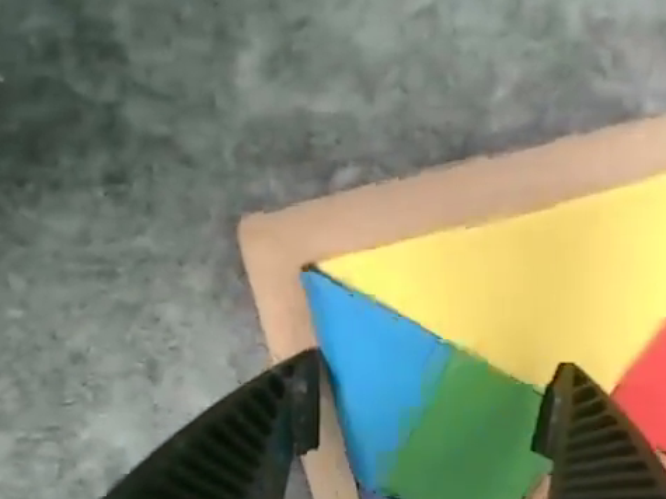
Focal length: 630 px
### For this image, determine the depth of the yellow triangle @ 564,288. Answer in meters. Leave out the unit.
0.123

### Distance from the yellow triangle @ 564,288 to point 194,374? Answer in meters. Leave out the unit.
0.076

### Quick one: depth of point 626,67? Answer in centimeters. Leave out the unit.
12.1

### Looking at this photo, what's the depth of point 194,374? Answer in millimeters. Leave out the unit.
129

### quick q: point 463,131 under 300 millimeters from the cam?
yep

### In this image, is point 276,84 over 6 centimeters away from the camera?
yep

